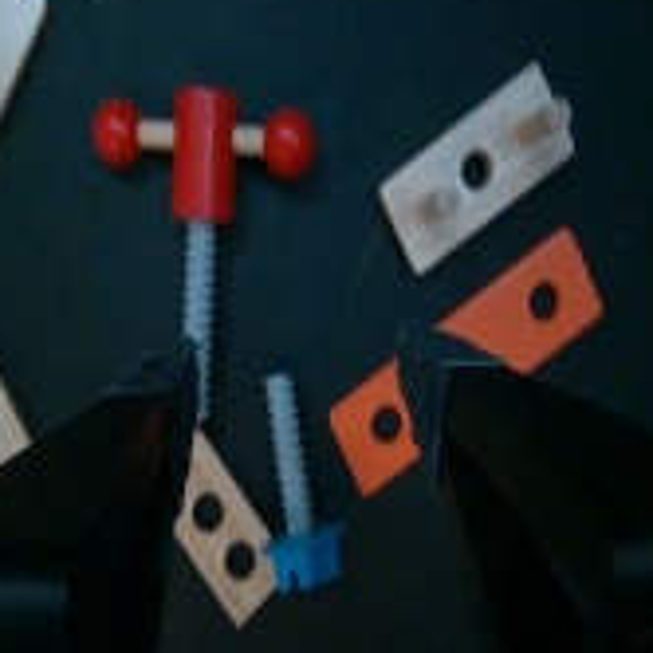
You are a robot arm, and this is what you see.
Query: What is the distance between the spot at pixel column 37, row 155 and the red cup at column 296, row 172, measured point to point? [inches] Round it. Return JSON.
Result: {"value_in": null}
